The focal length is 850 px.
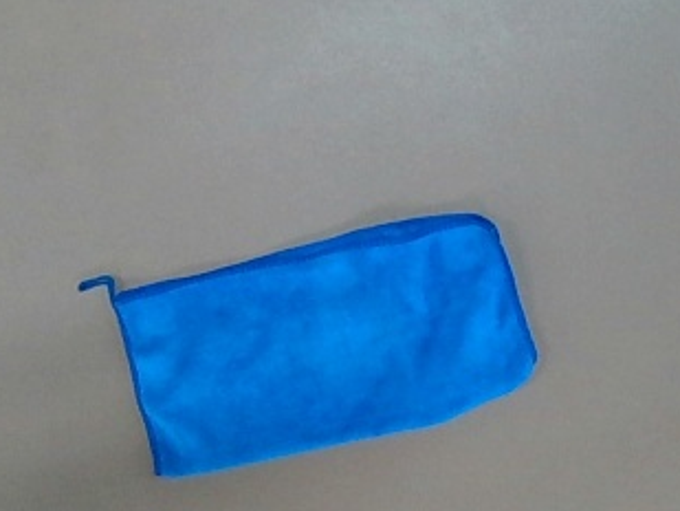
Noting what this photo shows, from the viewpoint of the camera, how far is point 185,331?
63.2cm

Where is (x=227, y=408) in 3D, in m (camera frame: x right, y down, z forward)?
(-0.084, 0.115, 0.639)

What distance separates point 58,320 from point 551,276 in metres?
0.37

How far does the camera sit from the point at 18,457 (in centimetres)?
65.0

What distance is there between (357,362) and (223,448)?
0.12 metres

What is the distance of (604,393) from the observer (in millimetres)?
639

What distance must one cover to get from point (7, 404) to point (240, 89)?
0.30m

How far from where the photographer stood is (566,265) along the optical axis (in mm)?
628

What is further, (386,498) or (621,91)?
(386,498)

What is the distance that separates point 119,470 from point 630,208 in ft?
1.41

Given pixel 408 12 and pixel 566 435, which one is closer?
pixel 408 12

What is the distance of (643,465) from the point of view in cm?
64.5

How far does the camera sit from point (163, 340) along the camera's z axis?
63.3 centimetres

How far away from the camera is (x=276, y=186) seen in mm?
623

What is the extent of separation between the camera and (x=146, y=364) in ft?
2.08

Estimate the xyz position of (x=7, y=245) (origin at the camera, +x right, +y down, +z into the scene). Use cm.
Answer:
(-24.7, -0.7, 62.8)

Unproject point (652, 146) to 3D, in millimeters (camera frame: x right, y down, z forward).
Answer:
(224, -78, 614)

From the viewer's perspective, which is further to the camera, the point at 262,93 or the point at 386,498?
the point at 386,498

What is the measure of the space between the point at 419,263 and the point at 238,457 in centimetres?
20.0

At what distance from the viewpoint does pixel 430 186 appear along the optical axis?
0.62 meters

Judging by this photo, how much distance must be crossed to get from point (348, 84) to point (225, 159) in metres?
0.10
